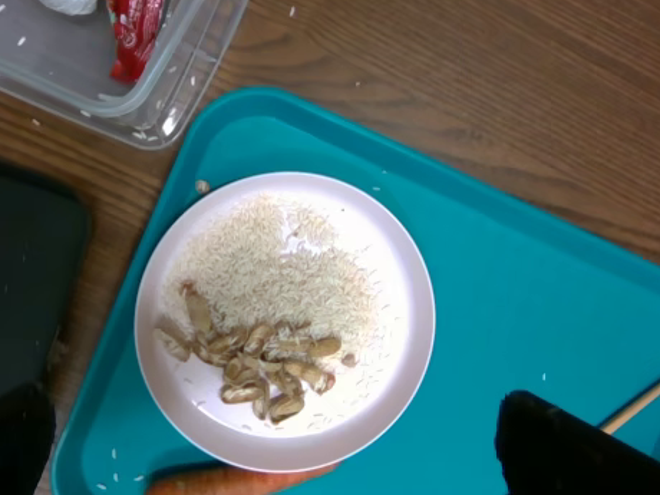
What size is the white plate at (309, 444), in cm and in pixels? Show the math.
Physical span: about 18.7 cm
Edges: (284, 172), (284, 471)
Apparent span = 471 - 172 = 299 px
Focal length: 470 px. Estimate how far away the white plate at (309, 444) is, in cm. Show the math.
Distance = focal length * physical span / apparent span = 470 * 18.7 / 299 = 29.4 cm
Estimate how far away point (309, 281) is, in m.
0.296
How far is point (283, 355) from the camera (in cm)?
28.6
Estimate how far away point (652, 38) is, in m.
0.332
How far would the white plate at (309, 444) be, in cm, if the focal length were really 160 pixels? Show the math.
Distance = focal length * physical span / apparent span = 160 * 18.7 / 299 = 10.0 cm
